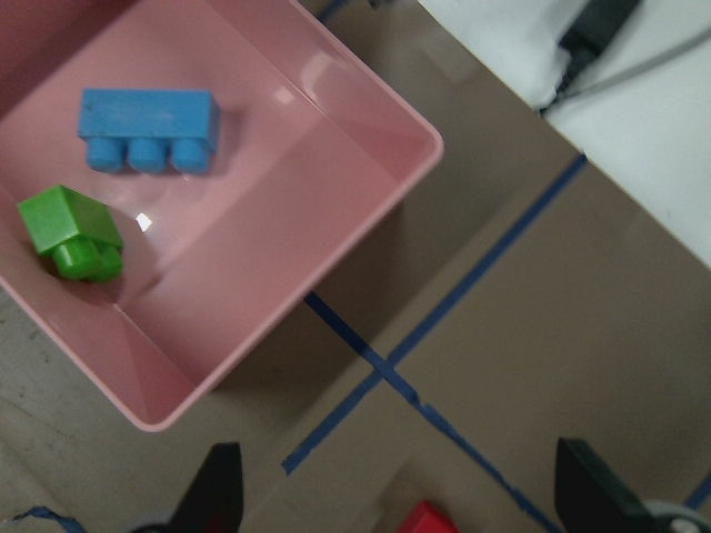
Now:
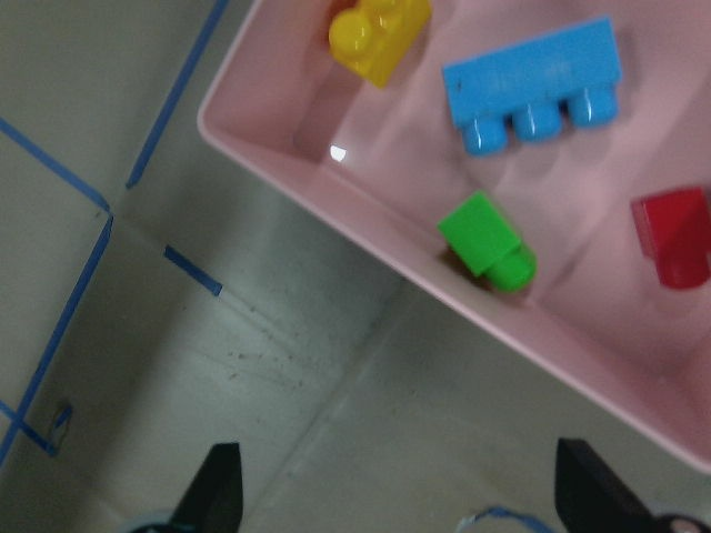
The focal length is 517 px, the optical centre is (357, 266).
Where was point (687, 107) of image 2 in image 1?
[265, 178]
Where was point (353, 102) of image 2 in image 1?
[17, 104]
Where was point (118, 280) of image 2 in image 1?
out of view
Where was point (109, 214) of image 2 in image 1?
out of view
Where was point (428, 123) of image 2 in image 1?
[74, 138]
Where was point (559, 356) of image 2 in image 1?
[69, 323]
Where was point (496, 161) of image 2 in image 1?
[119, 182]
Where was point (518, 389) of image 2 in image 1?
[87, 384]
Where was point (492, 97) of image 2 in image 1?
[110, 123]
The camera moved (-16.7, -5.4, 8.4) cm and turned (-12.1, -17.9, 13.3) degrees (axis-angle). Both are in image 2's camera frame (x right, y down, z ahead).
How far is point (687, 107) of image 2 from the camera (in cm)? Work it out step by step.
Match in image 1: (265, 178)
Lens distortion: small
With the camera's turn undone = (265, 178) rotated by (12.1, 17.9, -13.3) degrees = (395, 68)
Parallax in x = 395 − 687 = -292 px
Pixels from centre = 395 − 357 = 38 px
Depth = (focal length × move right − pixels from centre × move ahead) ÷ parallax = (517 × (-16.7) − 38 × 8.4) ÷ (-292) = (-8633.9 − 319.2) ÷ (-292) = -8953.1 ÷ (-292) = 30.7 cm
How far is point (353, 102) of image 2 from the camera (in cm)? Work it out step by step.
Match in image 1: (17, 104)
Lens distortion: small
With the camera's turn undone = (17, 104) rotated by (12.1, 17.9, -13.3) degrees = (162, 71)
Parallax in x = 162 − 353 = -191 px
Pixels from centre = 162 − 357 = -195 px
Depth = (focal length × move right − pixels from centre × move ahead) ÷ parallax = (517 × (-16.7) − (-195) × 8.4) ÷ (-191) = (-8633.9 − (-1638)) ÷ (-191) = -6995.9 ÷ (-191) = 36.6 cm
